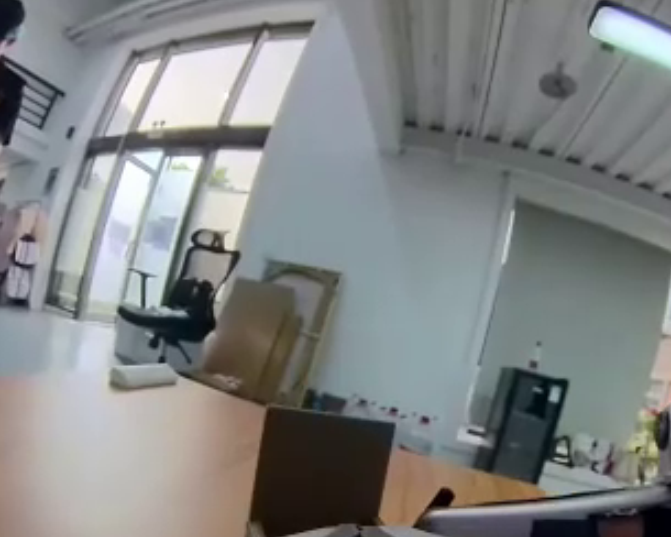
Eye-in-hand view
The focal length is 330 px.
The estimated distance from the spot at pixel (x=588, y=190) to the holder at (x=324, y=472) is 3.25 m.
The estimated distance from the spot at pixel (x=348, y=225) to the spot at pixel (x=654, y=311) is 2.87 m.
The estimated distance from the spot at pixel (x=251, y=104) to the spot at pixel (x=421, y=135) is 2.12 m.
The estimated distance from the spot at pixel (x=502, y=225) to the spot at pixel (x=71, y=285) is 5.20 m.
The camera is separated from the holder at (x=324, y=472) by 0.15 m.
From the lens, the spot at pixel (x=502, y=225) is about 2.67 m away.
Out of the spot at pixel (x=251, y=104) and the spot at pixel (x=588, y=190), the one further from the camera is the spot at pixel (x=251, y=104).
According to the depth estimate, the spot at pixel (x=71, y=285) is 4.02 m from the camera.
